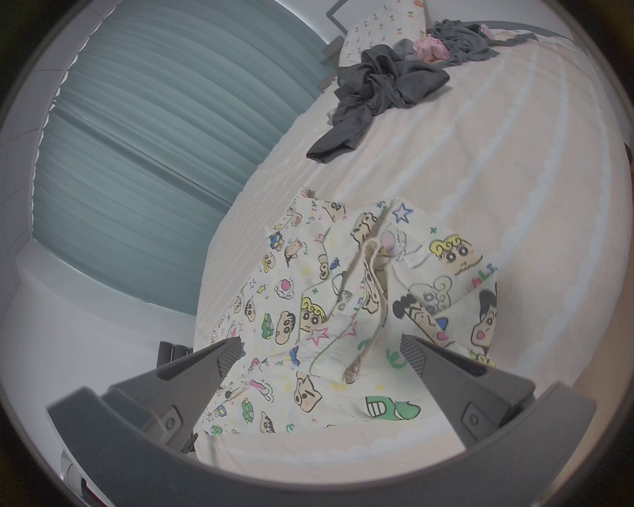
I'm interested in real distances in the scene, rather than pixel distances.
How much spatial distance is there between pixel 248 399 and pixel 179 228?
5.572 ft

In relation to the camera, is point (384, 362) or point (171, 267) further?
point (171, 267)

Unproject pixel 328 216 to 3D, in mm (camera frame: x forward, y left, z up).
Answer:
(268, -18, 60)

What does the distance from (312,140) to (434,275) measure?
579 mm

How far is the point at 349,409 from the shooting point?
124 millimetres

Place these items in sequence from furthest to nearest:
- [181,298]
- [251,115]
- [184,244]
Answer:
[181,298]
[184,244]
[251,115]

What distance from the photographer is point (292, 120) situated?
1.200 metres

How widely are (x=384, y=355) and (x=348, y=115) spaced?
47.9 cm

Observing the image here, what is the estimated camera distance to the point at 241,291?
40.8cm

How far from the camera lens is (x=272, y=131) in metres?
1.194

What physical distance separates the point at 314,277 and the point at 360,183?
167mm

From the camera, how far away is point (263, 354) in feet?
0.868

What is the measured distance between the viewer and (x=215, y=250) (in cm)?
95.2

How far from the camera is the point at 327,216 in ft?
0.881

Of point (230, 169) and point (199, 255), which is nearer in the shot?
point (230, 169)

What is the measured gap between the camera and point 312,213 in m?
0.287

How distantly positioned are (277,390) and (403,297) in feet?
0.665

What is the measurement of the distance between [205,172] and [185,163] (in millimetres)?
181

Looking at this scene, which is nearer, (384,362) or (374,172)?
(384,362)

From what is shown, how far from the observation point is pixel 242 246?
0.570 meters

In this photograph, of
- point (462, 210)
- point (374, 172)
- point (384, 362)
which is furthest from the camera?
point (374, 172)

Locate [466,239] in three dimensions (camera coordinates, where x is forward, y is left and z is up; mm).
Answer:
(129, -142, 13)

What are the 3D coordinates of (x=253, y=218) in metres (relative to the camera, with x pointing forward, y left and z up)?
(0.615, 0.238, 0.133)
